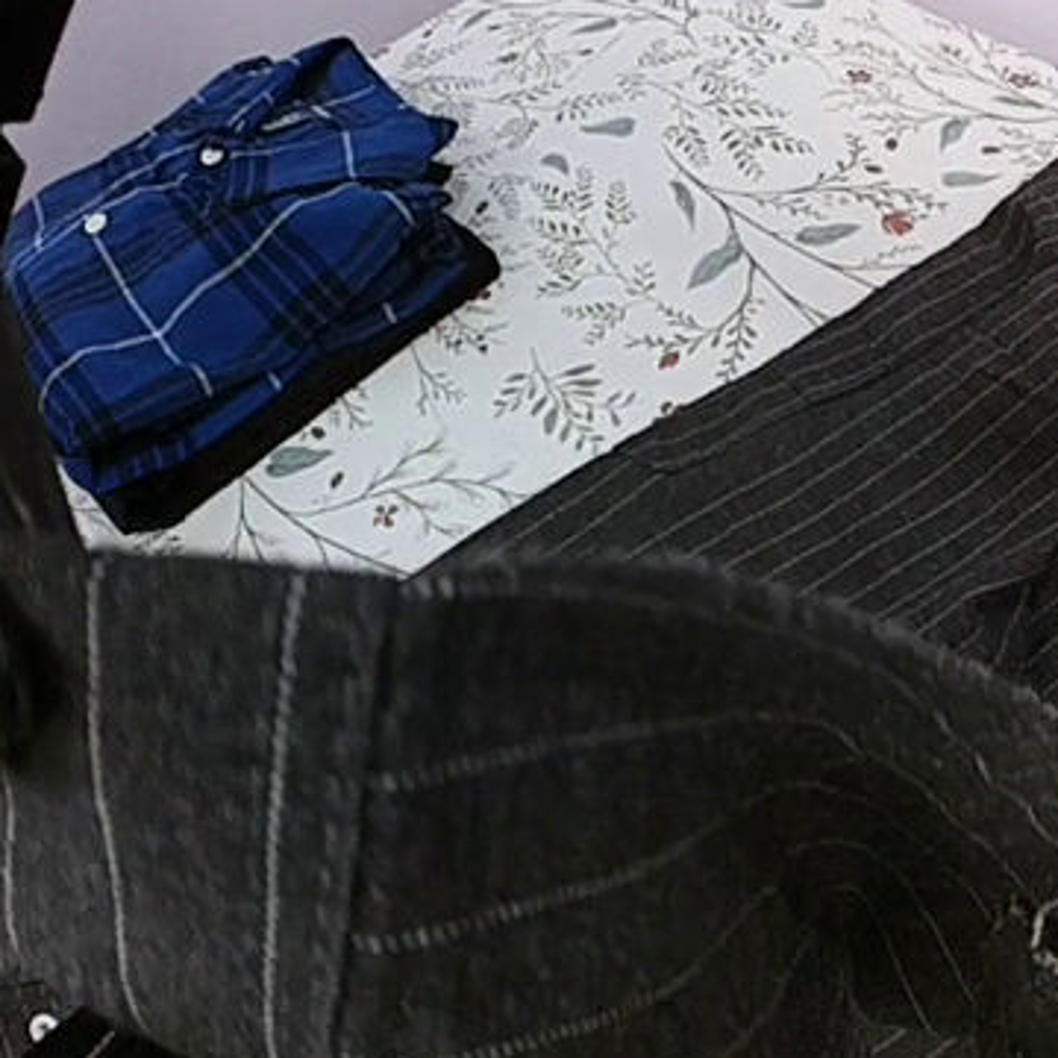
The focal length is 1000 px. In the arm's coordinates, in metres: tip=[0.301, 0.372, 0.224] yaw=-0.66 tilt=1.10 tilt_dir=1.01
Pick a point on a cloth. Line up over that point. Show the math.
Cloth: pixel (263, 236)
Going straight down, the gripper lands at: (603, 971)
Offset right in the image ≈ -0.180 m
Offset up in the image ≈ 0.333 m
Image right, in the arm's axes = (cos(yaw), sin(yaw)) = (cos(-0.66), sin(-0.66)) = (0.790, -0.613)
Image up, in the arm's axes = (-sin(yaw), cos(yaw)) = (0.613, 0.790)
Move = offset right × image right + offset up × image up = -0.180 × (0.790, -0.613) + 0.333 × (0.613, 0.790) = (0.062, 0.373) m
New position = tip + move = (0.301, 0.372) + (0.062, 0.373) = (0.363, 0.745) m
Length of the move = √(0.062² + 0.373²) = 0.378 m
Lined up before moving (within 0.02 m)? 0.378 ≥ 0.02, so no
